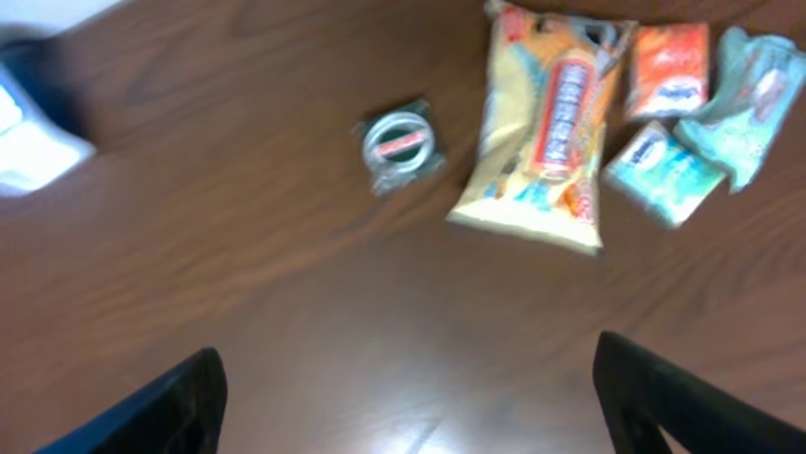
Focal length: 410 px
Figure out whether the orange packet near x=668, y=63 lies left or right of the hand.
right

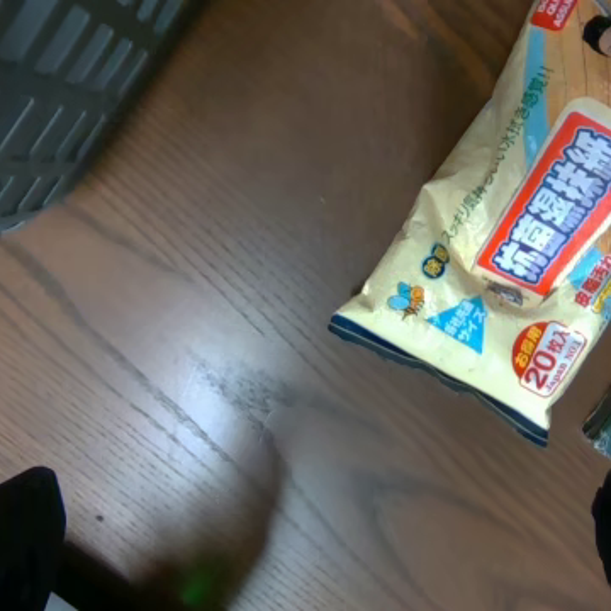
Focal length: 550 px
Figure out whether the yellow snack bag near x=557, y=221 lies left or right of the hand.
right

